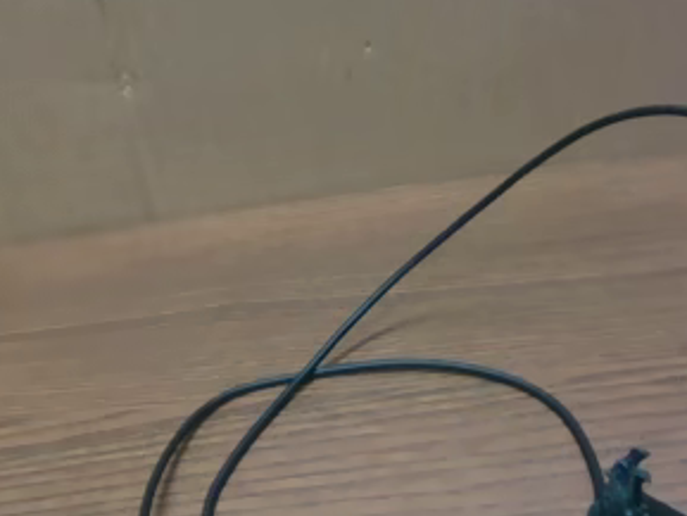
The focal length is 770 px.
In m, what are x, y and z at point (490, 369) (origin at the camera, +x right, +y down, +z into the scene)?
(0.072, 0.056, 0.412)

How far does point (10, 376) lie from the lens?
0.462 metres

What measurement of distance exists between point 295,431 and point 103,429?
10.7cm

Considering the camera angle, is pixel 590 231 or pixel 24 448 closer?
pixel 24 448

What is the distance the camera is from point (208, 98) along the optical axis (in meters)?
0.602

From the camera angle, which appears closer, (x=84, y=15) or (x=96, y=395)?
(x=96, y=395)

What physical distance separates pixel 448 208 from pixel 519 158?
0.265 feet

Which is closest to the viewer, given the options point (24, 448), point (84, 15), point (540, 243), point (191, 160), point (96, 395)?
point (24, 448)

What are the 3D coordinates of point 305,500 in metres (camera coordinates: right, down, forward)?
(-0.018, 0.108, 0.349)

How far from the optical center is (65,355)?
0.474 m

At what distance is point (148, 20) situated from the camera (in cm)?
57.3

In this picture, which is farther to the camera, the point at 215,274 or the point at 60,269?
the point at 60,269

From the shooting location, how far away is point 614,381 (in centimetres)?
39.8

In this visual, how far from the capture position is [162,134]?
2.014ft

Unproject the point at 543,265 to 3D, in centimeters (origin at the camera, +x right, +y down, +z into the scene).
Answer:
(11.9, 0.4, 50.0)

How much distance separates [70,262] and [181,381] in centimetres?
21.4

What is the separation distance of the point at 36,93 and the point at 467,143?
1.137 ft

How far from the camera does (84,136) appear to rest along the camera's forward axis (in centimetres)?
61.4

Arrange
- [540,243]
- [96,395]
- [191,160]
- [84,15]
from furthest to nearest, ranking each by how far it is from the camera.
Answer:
[191,160] → [84,15] → [540,243] → [96,395]

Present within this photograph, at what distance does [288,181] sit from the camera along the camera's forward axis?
633mm

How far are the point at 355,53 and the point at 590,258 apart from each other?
0.226 meters

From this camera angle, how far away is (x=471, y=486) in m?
0.348

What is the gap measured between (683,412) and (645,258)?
0.141 metres
